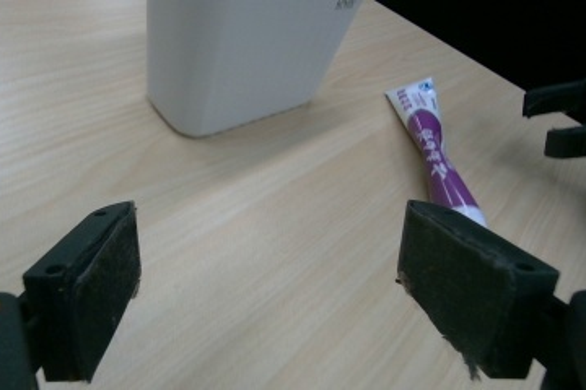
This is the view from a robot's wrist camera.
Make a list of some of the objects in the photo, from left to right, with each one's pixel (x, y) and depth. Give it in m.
1. white plastic container: [214, 65], 0.209 m
2. purple and white tube: [415, 104], 0.316 m

